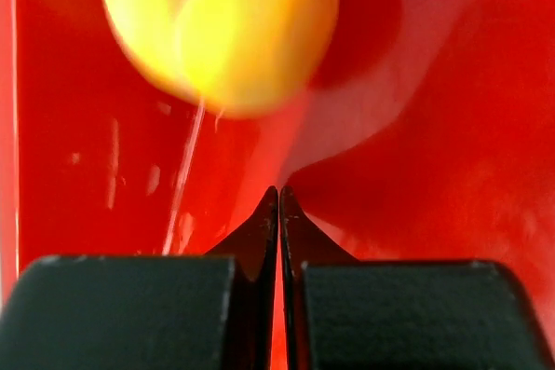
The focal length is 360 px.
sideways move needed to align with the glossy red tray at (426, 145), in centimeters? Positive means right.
4.8
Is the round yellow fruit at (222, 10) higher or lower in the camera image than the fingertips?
higher
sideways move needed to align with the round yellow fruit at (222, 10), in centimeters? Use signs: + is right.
-1.1
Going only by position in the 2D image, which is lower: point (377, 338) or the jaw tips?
point (377, 338)
